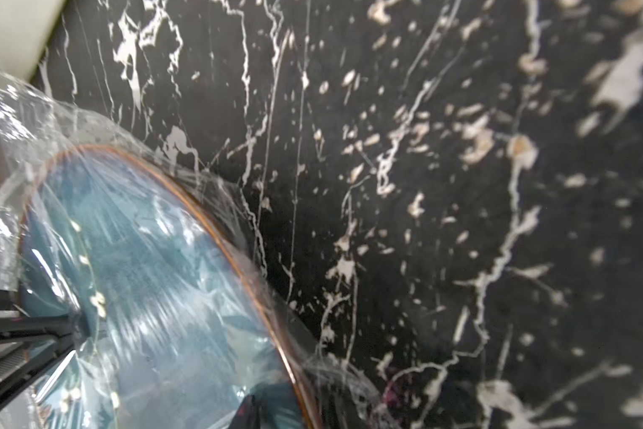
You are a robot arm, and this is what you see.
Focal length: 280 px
**In this wrist-cam shot, is the plastic wrap at pixel <85, 264> on the left or the right side of the fingers?**
Left

**How far past the fingertips, in the pointing direction, is the plastic wrap at pixel <85, 264> (m)?**
~0.057 m

**Q: Based on the wrist camera image, which vertical direction must the end effector shift to point directly at the plastic wrap at pixel <85, 264>?**
Up

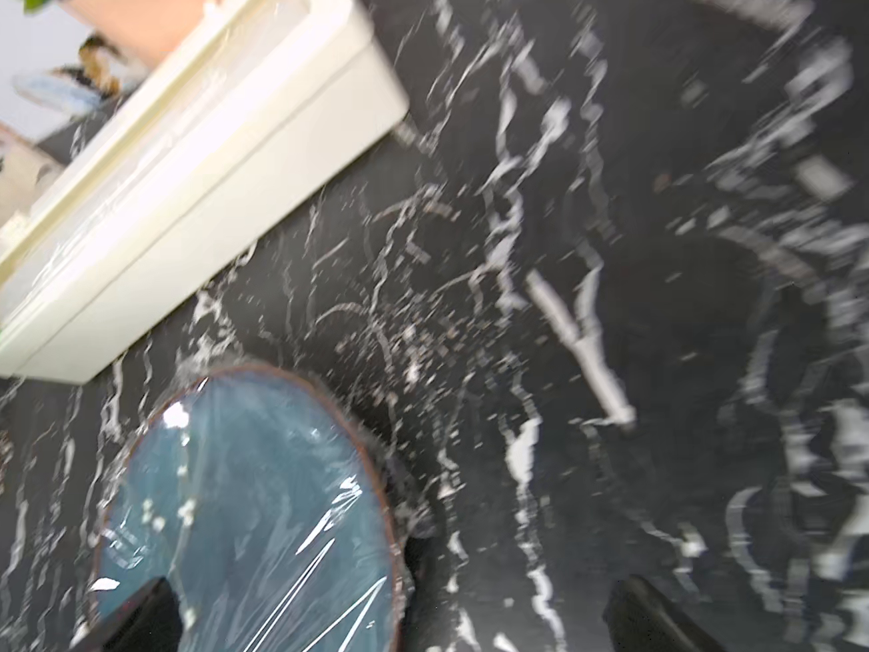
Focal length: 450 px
**In this wrist-cam shot, is the plastic wrap at pixel <249, 510> on the left or the right side of the fingers?**
Left

**How far past the fingertips, in the pointing direction, is the plastic wrap at pixel <249, 510> (m)?**
~0.128 m

